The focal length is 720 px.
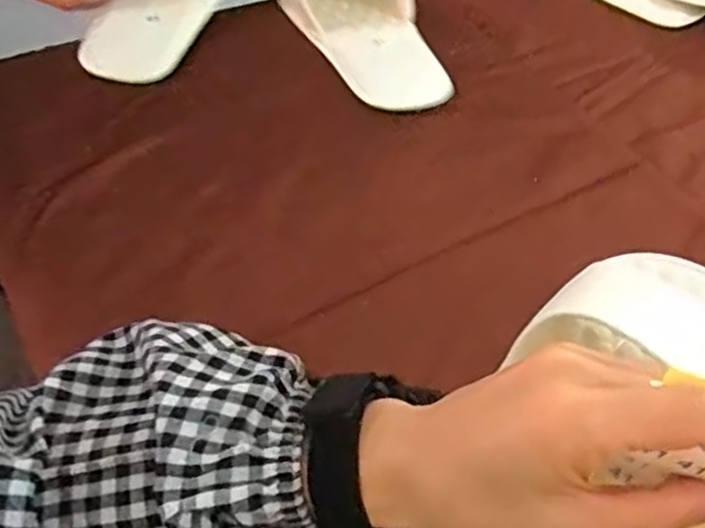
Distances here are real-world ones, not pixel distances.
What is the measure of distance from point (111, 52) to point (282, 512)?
16.19 inches

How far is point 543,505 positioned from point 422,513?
0.046 m

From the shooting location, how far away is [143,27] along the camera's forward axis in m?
0.566

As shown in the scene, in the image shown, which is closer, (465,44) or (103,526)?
(103,526)

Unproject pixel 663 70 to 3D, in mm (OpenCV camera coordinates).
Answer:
(266, -165, 588)

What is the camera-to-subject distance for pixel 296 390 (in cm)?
31.0

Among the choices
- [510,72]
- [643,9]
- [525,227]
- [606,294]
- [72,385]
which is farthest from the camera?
[643,9]

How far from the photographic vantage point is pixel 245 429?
0.959 feet

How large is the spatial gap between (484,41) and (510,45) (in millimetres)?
23

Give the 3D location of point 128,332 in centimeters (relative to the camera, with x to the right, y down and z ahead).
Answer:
(-11.0, 3.3, 36.6)

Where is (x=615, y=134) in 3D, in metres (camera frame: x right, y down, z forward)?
(0.202, -0.099, 0.533)

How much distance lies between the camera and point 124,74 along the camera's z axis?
0.554m

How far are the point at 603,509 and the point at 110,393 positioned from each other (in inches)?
8.74

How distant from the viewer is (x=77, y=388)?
1.110 ft

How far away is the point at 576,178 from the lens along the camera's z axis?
498mm

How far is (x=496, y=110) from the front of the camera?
549 millimetres

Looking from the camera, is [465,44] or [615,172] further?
[465,44]

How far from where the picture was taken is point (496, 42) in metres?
0.603

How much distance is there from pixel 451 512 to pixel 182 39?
440 mm

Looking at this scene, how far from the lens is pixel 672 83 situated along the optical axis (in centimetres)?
57.5

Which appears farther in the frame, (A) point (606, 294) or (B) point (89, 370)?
(A) point (606, 294)

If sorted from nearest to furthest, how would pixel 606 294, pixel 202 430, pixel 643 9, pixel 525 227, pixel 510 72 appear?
pixel 202 430 → pixel 606 294 → pixel 525 227 → pixel 510 72 → pixel 643 9

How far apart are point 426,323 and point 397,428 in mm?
153
